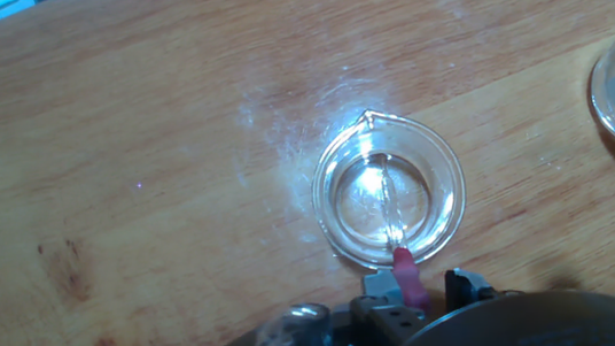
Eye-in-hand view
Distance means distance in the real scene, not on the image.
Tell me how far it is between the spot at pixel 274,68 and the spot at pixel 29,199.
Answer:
7 inches
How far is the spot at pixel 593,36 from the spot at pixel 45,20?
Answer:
14 inches
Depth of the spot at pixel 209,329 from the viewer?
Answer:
13 inches
